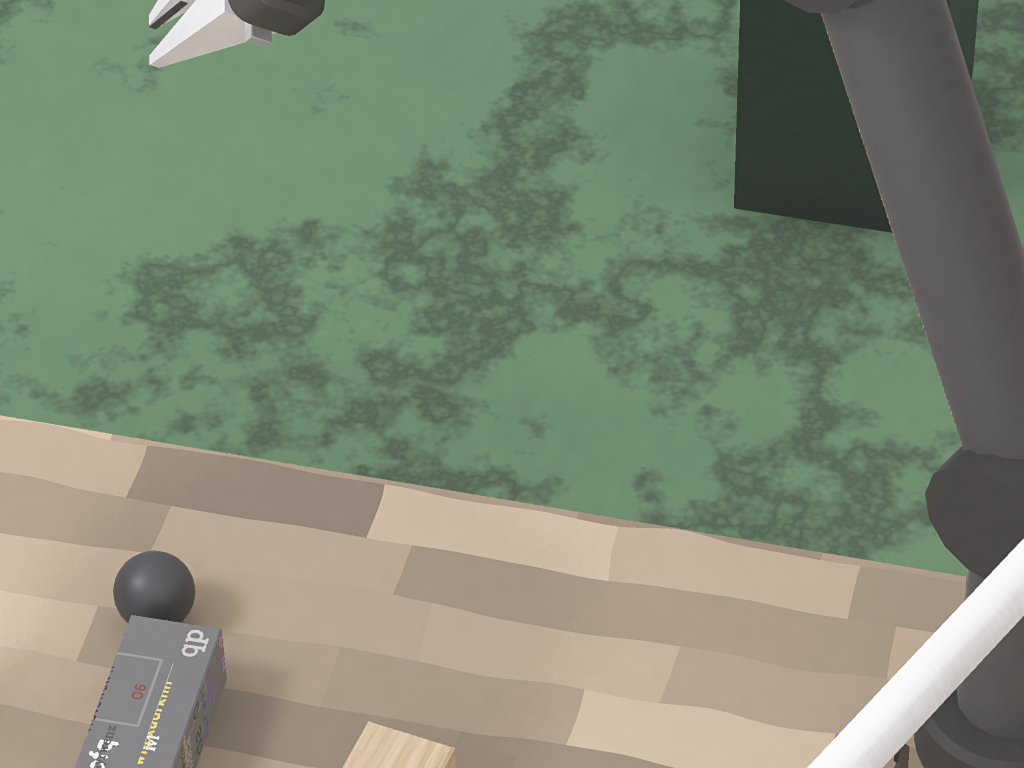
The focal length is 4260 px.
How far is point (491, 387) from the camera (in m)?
3.228
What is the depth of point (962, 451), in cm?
187.1
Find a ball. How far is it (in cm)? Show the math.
Position in the image: (154, 587)
Edge pixels: (114, 587), (194, 587)
Size in pixels = 194 - 114 = 80 px
Physical size ≈ 3.8 cm
Depth = focal length · physical size / size in pixels = 4260 · 3.8 / 80 = 202.3 cm
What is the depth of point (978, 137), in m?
1.786
